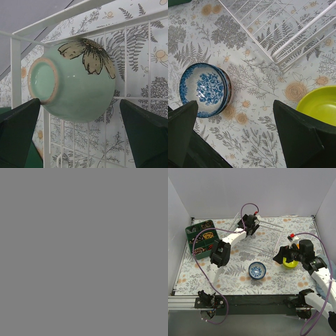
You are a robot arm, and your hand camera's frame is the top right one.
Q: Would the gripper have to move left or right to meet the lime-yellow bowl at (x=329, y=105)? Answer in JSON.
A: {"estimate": "right"}
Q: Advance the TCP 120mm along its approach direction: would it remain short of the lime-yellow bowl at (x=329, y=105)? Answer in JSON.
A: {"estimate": false}
